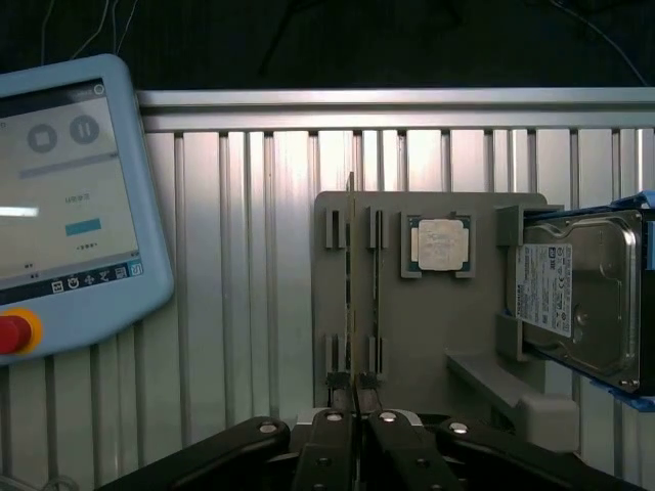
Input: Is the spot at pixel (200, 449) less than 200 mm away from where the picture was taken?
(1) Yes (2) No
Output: 1
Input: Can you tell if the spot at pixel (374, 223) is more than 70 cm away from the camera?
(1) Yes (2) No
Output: 2
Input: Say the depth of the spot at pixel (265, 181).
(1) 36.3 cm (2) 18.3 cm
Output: 1
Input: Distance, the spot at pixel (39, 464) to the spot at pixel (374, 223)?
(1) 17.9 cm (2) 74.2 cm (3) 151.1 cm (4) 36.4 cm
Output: 4
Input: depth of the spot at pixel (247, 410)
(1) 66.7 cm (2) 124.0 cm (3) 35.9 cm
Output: 3
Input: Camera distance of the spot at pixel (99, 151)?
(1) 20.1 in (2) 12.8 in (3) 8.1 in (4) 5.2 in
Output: 2
